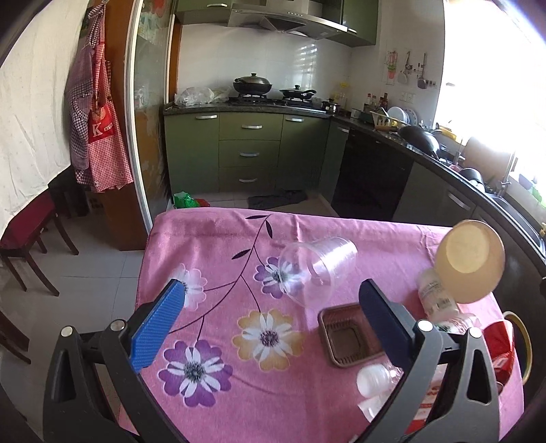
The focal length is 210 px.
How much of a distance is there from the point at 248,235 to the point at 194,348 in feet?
0.572

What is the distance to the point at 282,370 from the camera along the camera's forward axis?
0.543ft

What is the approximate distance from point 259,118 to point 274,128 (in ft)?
0.456

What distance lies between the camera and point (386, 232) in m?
0.329

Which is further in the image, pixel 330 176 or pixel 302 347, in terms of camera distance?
pixel 330 176

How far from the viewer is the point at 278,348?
18.5 cm

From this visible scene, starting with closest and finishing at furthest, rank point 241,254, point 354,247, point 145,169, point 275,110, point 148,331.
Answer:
point 148,331
point 354,247
point 241,254
point 145,169
point 275,110

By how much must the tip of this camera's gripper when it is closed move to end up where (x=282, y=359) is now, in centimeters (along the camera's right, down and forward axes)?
(1.1, 9.9, 4.5)

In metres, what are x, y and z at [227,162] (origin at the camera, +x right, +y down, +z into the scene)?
(-0.329, -0.466, 1.524)

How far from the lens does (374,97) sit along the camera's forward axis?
1.482m

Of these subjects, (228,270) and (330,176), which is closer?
(228,270)

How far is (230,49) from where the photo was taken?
135.2 cm

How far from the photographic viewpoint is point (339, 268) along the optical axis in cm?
22.1

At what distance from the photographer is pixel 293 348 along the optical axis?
186 mm

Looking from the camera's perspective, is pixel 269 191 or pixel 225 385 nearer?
pixel 225 385

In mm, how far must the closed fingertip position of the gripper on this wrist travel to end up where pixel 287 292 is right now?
125

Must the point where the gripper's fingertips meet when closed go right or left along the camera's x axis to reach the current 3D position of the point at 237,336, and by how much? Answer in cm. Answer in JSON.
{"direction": "left", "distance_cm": 3.4}

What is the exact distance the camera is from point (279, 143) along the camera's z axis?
1.527 m

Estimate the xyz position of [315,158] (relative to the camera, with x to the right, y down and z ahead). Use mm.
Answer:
(372, -541, 1676)

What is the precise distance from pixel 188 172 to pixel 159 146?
0.333 meters

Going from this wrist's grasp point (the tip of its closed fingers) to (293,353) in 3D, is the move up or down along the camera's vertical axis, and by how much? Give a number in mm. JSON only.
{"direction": "down", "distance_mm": 96}

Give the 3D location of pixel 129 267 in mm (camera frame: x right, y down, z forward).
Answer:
(-864, 268, 1055)

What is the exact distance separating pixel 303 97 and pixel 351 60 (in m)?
0.881

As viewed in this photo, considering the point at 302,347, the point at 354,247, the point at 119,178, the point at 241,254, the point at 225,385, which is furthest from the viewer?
the point at 119,178

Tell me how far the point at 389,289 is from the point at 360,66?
221.3 centimetres

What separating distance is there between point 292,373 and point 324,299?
10.1 centimetres

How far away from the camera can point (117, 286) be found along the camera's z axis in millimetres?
930
